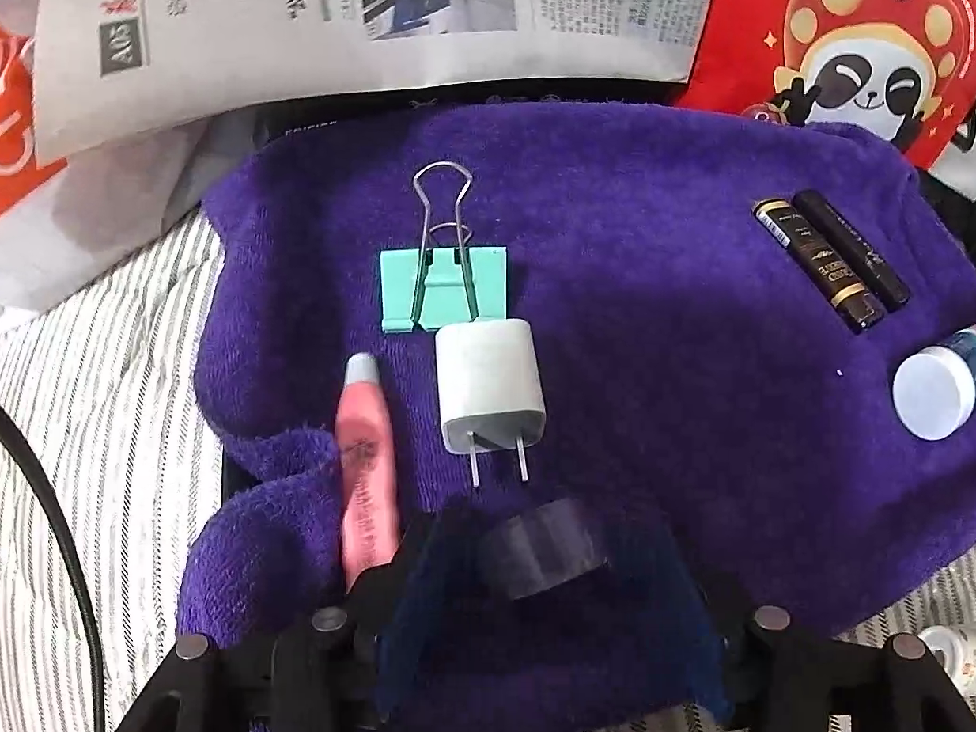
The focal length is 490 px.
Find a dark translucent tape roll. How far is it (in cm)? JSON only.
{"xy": [546, 555], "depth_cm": 10.4}
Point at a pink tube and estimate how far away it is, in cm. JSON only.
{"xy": [368, 469], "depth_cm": 12.0}
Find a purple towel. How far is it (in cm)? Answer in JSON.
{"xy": [637, 325], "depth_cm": 16.7}
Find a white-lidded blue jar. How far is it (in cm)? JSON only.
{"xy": [945, 390], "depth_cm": 13.9}
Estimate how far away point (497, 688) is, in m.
0.102
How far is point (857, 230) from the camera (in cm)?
20.4
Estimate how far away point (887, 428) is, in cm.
16.0
